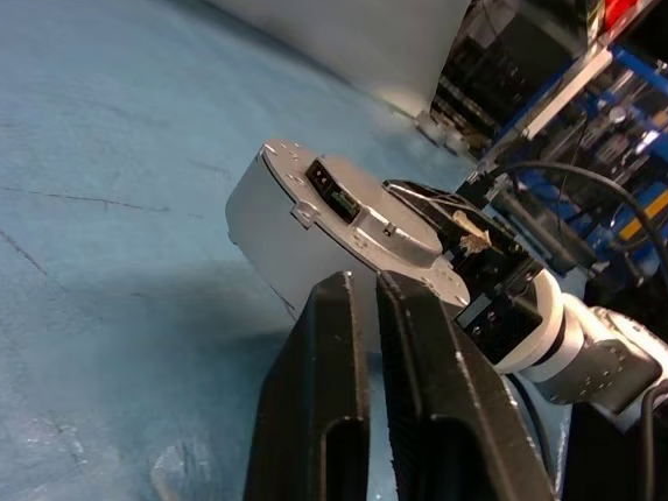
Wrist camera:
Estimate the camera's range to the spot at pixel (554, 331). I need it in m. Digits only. 0.233
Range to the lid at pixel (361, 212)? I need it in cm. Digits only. 14.3
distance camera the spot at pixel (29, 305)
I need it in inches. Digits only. 5.9
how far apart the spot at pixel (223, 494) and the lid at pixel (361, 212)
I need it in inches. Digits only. 4.0
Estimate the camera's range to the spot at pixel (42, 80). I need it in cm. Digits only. 25.1
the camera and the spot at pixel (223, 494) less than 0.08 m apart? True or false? false
